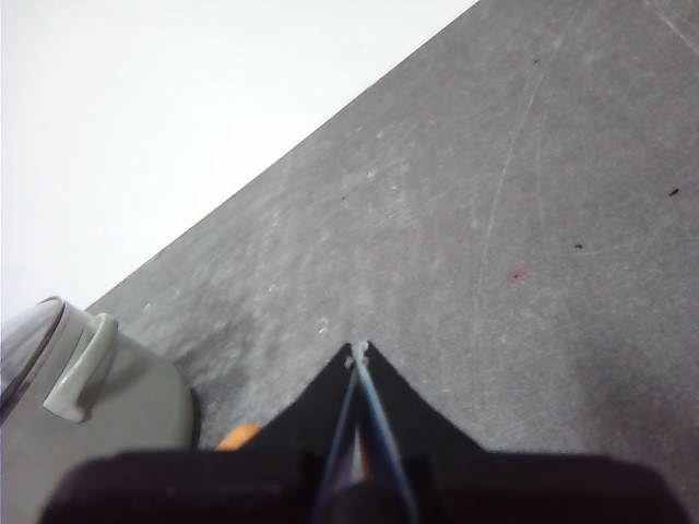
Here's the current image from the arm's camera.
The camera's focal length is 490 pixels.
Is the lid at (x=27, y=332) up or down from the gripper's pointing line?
Down.
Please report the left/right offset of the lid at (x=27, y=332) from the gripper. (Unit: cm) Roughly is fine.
Left by 28 cm.
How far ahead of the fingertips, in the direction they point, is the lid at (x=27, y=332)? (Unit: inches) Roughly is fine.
10 in.
